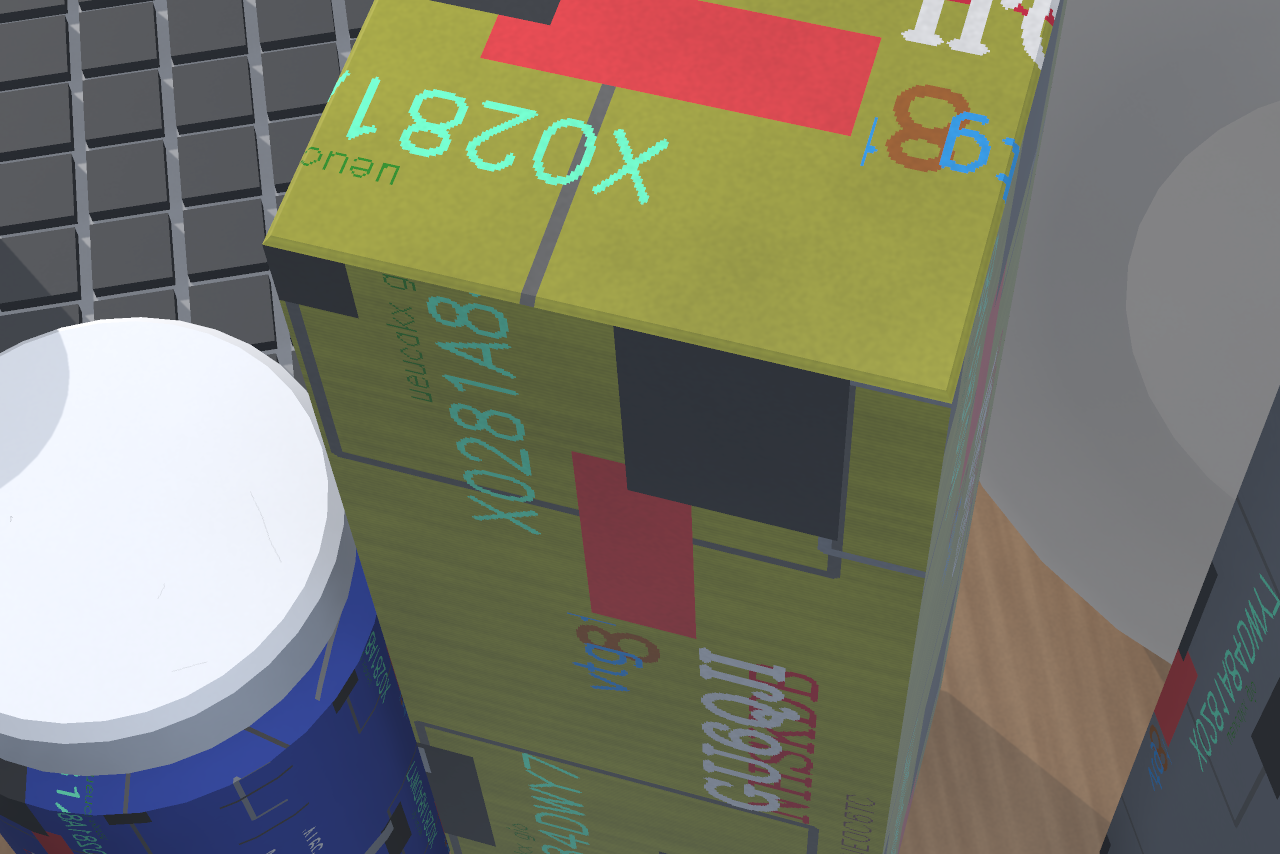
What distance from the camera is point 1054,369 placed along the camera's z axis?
44.8 cm

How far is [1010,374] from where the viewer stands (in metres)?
0.44

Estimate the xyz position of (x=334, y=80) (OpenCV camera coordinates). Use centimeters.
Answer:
(-6.4, -7.3, 48.4)

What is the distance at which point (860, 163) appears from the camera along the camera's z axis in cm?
23.3

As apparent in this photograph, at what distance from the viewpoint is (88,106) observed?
48.3cm

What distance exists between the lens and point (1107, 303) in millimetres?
462

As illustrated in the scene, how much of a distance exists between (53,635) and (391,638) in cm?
4.4

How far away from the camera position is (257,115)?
0.48 metres

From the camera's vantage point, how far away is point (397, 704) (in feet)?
1.14

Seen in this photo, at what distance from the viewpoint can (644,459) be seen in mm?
247

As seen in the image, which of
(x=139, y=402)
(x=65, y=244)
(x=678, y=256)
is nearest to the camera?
(x=678, y=256)

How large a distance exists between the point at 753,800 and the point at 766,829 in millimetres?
10

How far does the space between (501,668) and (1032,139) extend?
0.338 feet

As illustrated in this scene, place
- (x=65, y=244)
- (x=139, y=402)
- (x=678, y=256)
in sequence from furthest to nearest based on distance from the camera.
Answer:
(x=65, y=244)
(x=139, y=402)
(x=678, y=256)

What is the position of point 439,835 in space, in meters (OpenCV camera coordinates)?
(-0.035, 0.070, 0.396)

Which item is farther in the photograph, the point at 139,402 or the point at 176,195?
the point at 176,195

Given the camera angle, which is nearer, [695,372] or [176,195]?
[695,372]

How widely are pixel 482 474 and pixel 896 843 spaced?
0.487 feet

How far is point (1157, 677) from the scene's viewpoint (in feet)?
1.40

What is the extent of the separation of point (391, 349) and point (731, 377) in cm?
3.9

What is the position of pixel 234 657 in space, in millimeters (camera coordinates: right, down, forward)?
(-53, 30, 301)

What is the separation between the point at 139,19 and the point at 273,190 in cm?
5.5
